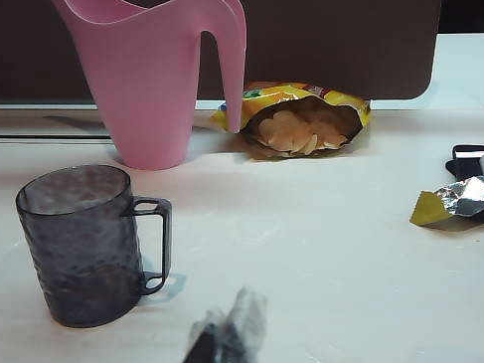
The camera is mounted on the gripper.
For alignment with the cup at [77, 212], is a rightward move of the end effector required? Return JSON.
Answer: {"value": false}
How far does the TCP still need to travel forward to reach the level of the cup at [77, 212]? Report lengths in cm. Return JSON.
Answer: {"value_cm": 16.7}
